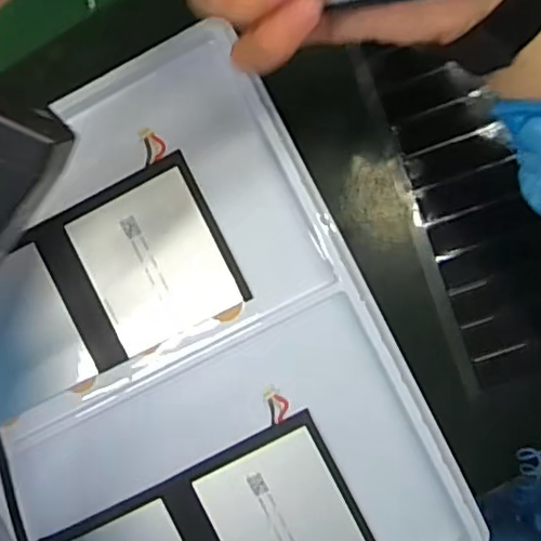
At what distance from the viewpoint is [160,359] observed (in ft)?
1.183

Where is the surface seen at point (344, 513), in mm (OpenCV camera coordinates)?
(41, 135, 351)

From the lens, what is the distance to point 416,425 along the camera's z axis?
345 millimetres

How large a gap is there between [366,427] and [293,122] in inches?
7.85

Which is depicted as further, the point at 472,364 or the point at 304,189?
the point at 472,364

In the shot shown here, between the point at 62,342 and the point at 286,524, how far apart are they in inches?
6.60

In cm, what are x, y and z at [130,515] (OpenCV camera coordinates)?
(-8.3, 14.5, 36.9)

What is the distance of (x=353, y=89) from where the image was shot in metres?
0.417

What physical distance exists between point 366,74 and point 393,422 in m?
0.214

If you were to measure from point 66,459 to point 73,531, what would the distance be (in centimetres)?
4.4

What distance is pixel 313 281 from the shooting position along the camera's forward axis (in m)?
0.354

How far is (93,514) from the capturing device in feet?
1.198

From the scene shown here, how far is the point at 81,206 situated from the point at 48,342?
0.277 ft

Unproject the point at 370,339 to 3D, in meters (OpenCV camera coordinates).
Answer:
(0.054, 0.037, 0.348)

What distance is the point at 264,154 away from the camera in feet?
1.165

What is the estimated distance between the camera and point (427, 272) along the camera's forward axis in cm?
41.0

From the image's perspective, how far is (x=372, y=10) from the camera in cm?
27.1

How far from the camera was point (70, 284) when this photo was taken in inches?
14.13

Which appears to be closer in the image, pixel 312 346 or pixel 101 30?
pixel 312 346

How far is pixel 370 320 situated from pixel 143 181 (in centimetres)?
14.7

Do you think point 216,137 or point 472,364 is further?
point 472,364
